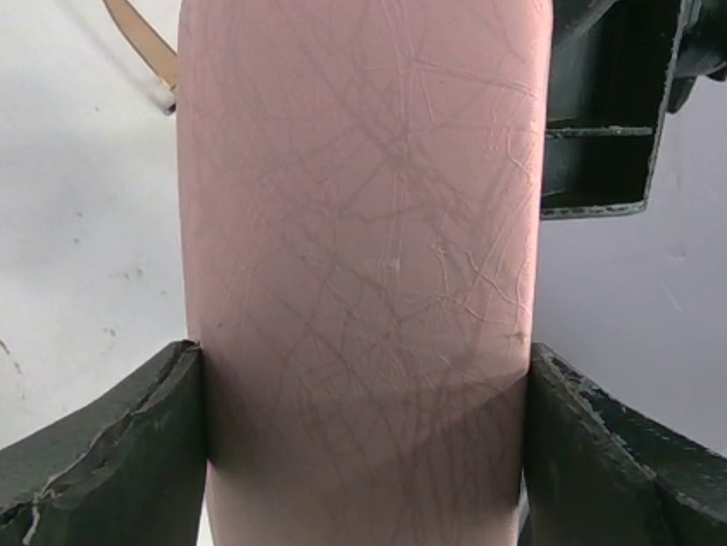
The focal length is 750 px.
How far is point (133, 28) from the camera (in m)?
0.446
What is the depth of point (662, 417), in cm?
77.2
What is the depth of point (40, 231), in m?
0.335
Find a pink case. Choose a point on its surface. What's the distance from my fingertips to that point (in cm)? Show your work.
Where the fingertips would meet: at (368, 358), depth ≈ 14.9 cm
Pink case: at (362, 40), depth ≈ 10.9 cm
Forward = object depth − fingertip depth = 10.9 − 14.9 = -4.0 cm
Right of the fingertips ≈ 0.0 cm
Down from the fingertips ≈ -5.1 cm
Total distance = √(forward² + right² + down²) = √((-4.0)² + 0.0² + (-5.1)²) = 6.5 cm
